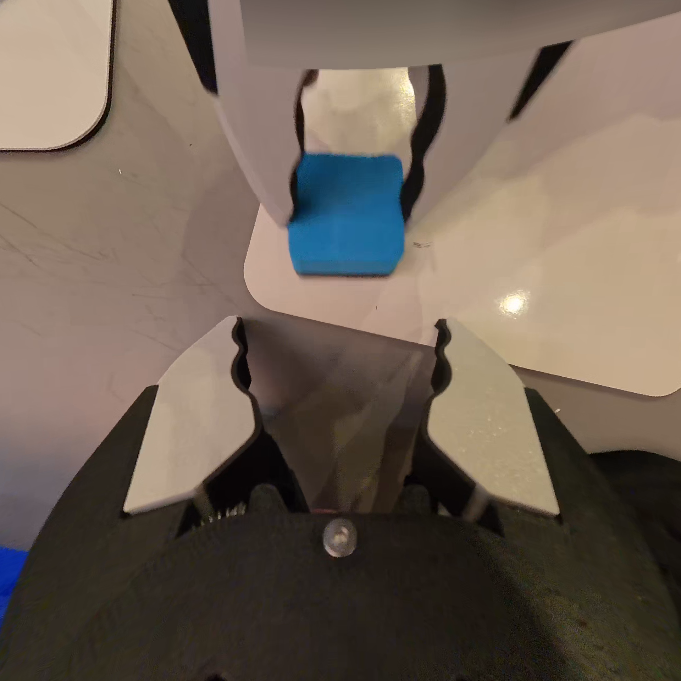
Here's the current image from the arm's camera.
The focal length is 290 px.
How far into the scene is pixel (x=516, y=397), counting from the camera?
8.2 cm
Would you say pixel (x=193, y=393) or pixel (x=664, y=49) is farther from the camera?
Pixel (x=664, y=49)
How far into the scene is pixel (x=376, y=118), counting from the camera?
15.3 cm
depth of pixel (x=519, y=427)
7.3 cm
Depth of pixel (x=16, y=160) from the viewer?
14.6 cm
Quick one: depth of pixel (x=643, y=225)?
15.0 cm
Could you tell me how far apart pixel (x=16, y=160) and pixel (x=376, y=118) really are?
18.7 cm
